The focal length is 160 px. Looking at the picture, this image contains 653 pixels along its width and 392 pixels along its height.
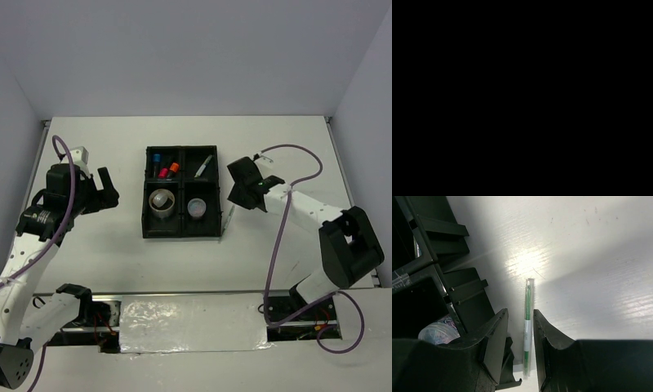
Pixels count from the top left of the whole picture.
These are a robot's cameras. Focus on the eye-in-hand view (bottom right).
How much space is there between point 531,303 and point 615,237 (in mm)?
122

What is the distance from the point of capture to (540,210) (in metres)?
0.180

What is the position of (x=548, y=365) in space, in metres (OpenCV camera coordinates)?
(0.009, 0.029, 0.064)

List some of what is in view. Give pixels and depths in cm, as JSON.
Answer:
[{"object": "tub", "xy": [437, 331], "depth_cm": 19.0}, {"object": "thin green pen", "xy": [528, 319], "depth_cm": 21.2}, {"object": "tray", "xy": [470, 294], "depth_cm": 17.6}]

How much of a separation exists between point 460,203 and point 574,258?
0.158m

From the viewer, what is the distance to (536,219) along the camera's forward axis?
0.184 m

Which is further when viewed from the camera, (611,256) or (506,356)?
(506,356)

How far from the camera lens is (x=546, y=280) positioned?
19.9 centimetres

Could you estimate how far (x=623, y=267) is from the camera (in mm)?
174

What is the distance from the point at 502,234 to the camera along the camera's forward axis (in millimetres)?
198

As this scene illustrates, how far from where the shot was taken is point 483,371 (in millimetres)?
78

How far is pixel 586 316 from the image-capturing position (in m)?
0.197

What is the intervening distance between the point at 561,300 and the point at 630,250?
9.2 cm

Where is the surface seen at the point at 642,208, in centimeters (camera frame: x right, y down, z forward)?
(11.5, -8.3, 15.6)

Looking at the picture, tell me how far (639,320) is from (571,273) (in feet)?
0.310

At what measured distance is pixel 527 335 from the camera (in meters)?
0.218

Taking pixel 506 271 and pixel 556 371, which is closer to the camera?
pixel 556 371

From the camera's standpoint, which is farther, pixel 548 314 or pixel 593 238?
pixel 548 314
